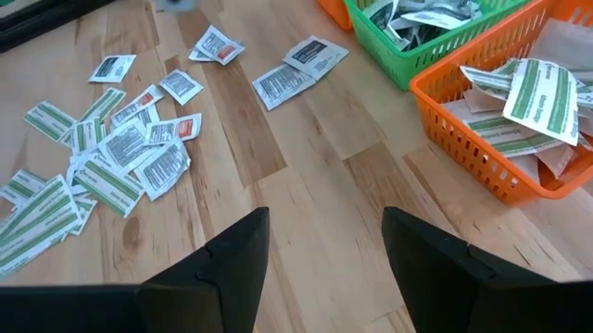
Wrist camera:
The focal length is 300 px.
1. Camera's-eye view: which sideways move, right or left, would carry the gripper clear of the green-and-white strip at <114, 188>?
right
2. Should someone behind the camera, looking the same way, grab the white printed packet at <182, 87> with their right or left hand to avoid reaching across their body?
left
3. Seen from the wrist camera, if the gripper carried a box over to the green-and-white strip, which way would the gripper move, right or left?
left
